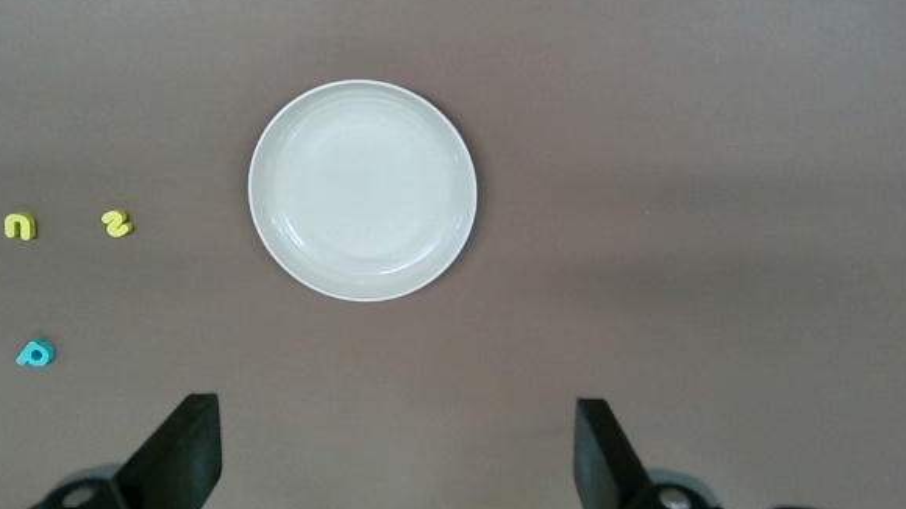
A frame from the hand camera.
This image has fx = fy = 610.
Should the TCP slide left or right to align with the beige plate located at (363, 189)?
left
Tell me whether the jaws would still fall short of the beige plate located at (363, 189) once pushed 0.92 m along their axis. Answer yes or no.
No
